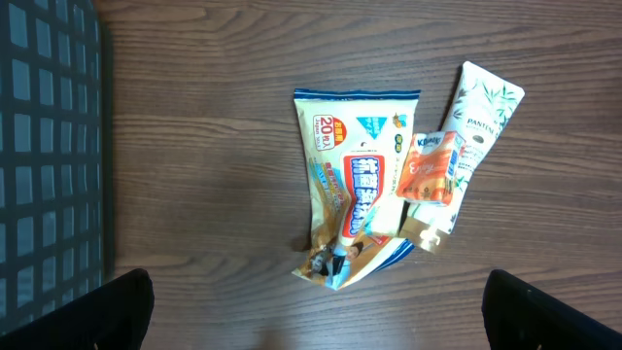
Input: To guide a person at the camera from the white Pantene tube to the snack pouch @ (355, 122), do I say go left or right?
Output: left
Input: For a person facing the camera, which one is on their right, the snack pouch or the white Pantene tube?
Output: the snack pouch
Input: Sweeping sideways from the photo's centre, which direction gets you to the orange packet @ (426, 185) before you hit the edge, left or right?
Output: right
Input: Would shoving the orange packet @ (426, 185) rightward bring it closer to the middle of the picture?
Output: no
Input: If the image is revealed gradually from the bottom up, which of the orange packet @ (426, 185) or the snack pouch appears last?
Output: the snack pouch
